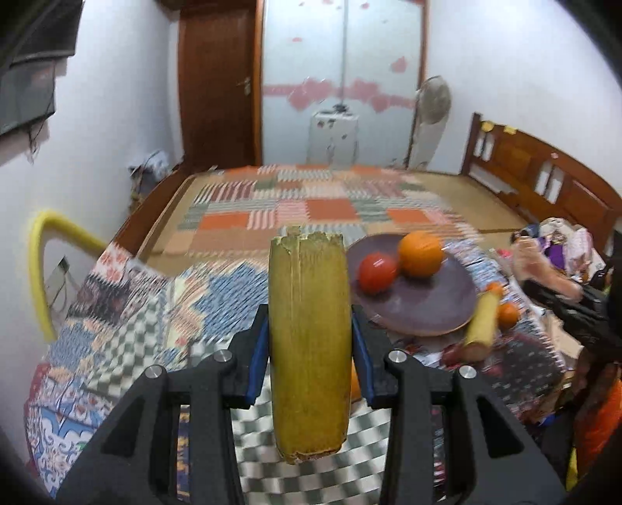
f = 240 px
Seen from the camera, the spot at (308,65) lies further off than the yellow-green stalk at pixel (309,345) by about 58.4 inches.
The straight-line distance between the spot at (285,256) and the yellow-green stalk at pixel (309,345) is 1.5 inches.
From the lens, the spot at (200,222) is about 31.3 inches away.
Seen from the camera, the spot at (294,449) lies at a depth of 3.2 inches.
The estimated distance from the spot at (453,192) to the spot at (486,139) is 23.5 inches.
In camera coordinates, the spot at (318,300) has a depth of 3.8 inches.
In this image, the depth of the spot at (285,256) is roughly 3.9 inches.
